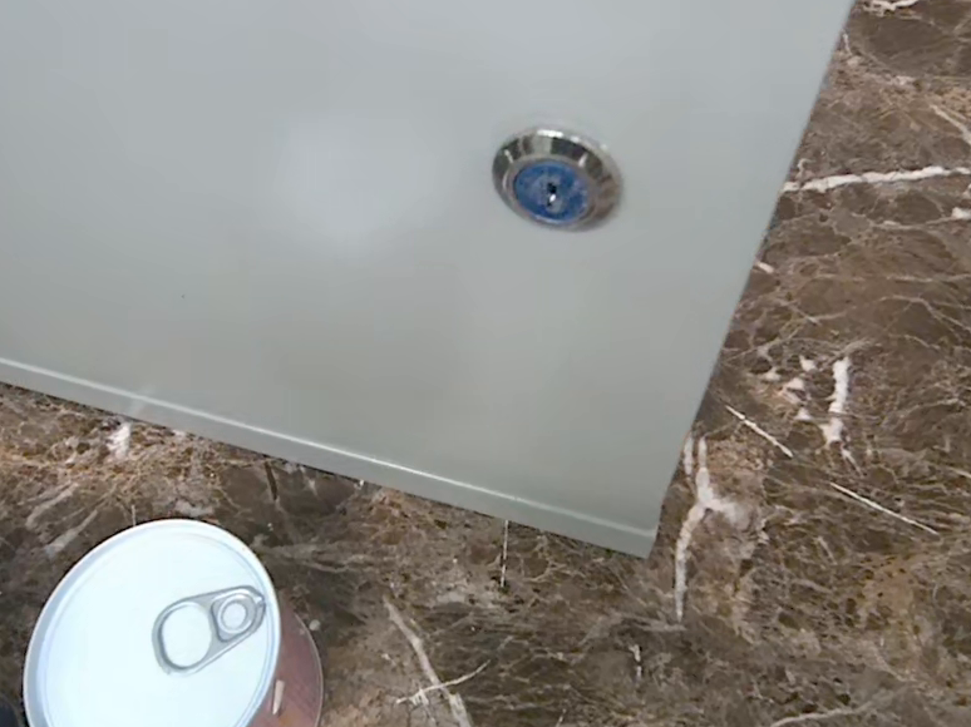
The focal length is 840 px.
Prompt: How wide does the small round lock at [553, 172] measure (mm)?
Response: Approximately 26 mm.

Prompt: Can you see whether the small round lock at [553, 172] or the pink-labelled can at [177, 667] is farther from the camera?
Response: The pink-labelled can.

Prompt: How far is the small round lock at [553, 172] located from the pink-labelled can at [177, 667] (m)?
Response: Approximately 0.171 m.

